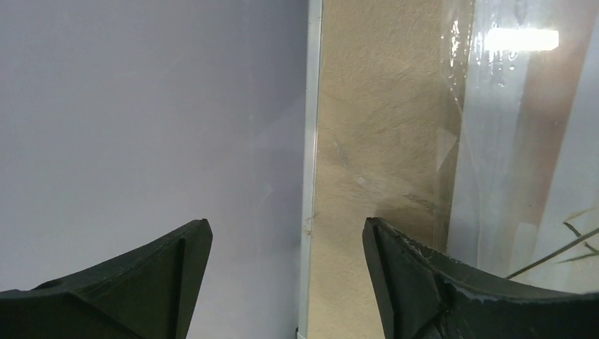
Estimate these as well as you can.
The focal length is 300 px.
Estimate the distance between the camera and the point at (x=179, y=70). Use a full sentence. Answer: The point at (x=179, y=70) lies at roughly 5.8in from the camera.
Is the point at (x=542, y=102) out past 7in from the camera? Answer: no
How far is the point at (x=157, y=280) from me, looking through this camera? Use a full sentence. Answer: The range from the camera to the point at (x=157, y=280) is 3.7in.
Find the distance between the point at (x=179, y=70) and the point at (x=198, y=25). Use a full sentence. Answer: Measured in 3D, the distance from the point at (x=179, y=70) to the point at (x=198, y=25) is 0.9in.
What depth would a depth sensor at the camera report for the point at (x=198, y=25)? Use a full sentence. Answer: Looking through the camera, the point at (x=198, y=25) is about 5.7in away.
the depth at the point at (x=502, y=78)? Use a full sentence. Answer: The point at (x=502, y=78) is at a depth of 3.8in.
